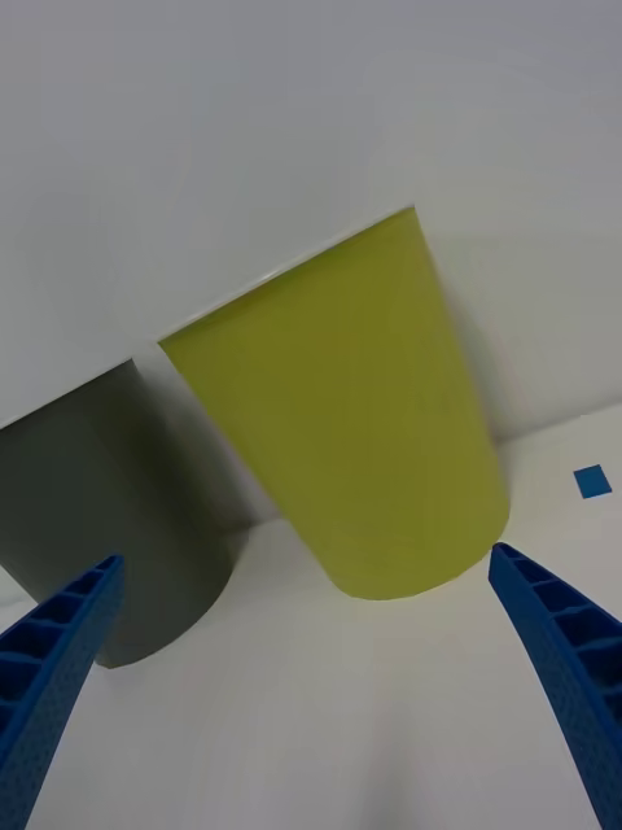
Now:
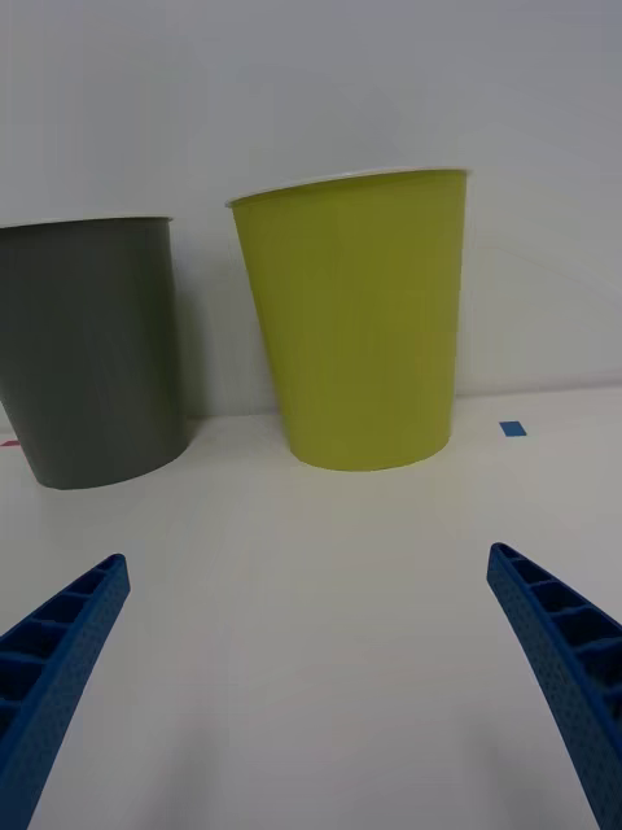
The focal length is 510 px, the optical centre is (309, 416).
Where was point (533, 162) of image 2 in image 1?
[518, 134]
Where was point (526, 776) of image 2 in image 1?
out of view
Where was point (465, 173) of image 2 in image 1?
[406, 212]
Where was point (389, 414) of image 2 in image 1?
[410, 530]
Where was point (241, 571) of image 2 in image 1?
[253, 812]
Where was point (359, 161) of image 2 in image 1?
[309, 216]
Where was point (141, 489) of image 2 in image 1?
[178, 659]
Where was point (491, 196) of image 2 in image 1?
[479, 194]
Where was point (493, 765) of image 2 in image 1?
out of view
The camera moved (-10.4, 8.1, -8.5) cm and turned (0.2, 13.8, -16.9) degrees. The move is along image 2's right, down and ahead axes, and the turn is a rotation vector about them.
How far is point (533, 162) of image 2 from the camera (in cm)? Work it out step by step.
In image 1: (518, 134)
Lens distortion: small
Without the rotation = (518, 134) rotated by (-0.2, -13.8, 16.9) degrees = (451, 209)
Disparity in x = 451 − 533 = -82 px
Pixels from centre = 451 − 309 = 142 px
Depth = (focal length × move right − pixels from centre × move ahead) ÷ disparity = (510 × (-10.4) − 142 × (-8.5)) ÷ (-82) = (-5304 − (-1207)) ÷ (-82) = -4097 ÷ (-82) = 50.0 cm
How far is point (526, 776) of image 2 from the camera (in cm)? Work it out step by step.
In image 1: out of view, so can't triangulate
Estimated depth ≈ 18.4 cm
